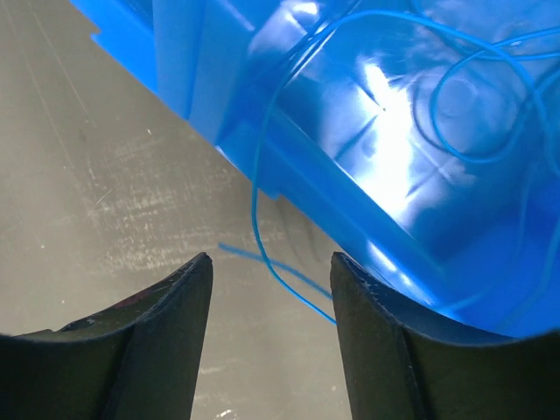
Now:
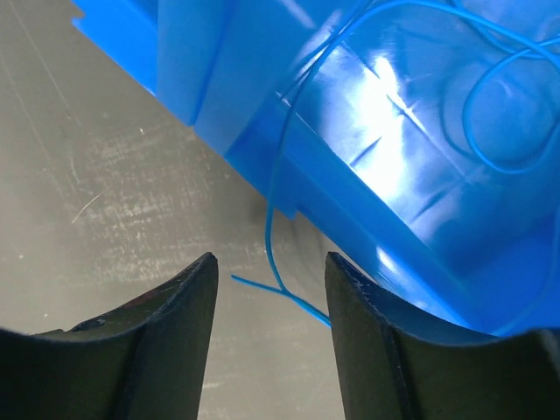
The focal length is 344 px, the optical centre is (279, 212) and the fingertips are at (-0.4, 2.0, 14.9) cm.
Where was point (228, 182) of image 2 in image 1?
[226, 176]
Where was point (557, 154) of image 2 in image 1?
[522, 145]
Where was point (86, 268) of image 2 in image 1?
[99, 257]
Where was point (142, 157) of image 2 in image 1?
[149, 155]
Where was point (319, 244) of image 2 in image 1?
[308, 231]
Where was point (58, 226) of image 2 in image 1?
[75, 218]
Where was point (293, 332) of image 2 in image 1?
[287, 317]
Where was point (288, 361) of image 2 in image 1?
[284, 346]
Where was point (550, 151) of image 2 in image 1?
[516, 143]
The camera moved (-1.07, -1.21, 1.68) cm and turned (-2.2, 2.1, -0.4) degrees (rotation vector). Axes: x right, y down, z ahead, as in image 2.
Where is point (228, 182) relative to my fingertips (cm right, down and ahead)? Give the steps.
Match in image 1: (226, 176)
Lens distortion: small
Corrected for the turn = (226, 176) rotated by (2.2, -2.1, 0.4) degrees = (213, 162)
Disparity in y = 162 - 182 = -20 px
Pixels from centre = 162 - 212 = -50 px
Depth = (focal length * move down - pixels from centre * move ahead) / disparity = (344 * (-1.21) - (-50) * 1.68) / (-20) = (-416.24 - (-84)) / (-20) = -332.24 / (-20) = 16.6 cm
Right of the camera = (x - centre x) * depth / focal length = (228 - 279) * 16.6 / 344 = -2.5 cm
Down from the camera = (y - centre y) * depth / focal length = (182 - 212) * 16.6 / 344 = -1.4 cm
Offset = (right, down, depth) - fingertips = (-2.5, -1.4, 16.6) - (-0.4, 2.0, 14.9) = (-2.1, -3.4, 1.7) cm
Would the fingertips close on that exact spot? no
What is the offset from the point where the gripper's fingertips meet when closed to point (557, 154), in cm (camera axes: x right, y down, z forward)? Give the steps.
Match in image 1: (522, 145)
Lens distortion: small
Corrected for the turn = (522, 145) rotated by (2.2, -2.1, 0.4) degrees = (506, 135)
Disparity in x = 506 - 557 = -51 px
Pixels from centre = 506 - 279 = 227 px
Depth = (focal length * move right - pixels from centre * move ahead) / disparity = (344 * (-1.07) - 227 * 1.68) / (-51) = (-368.08 - 381.36) / (-51) = -749.44 / (-51) = 14.7 cm
Right of the camera ~ 12.1 cm
Down from the camera ~ -2.5 cm
Offset = (right, down, depth) - fingertips = (12.1, -2.5, 14.7) - (-0.4, 2.0, 14.9) = (12.5, -4.5, -0.2) cm
Would the fingertips close on that exact spot? no
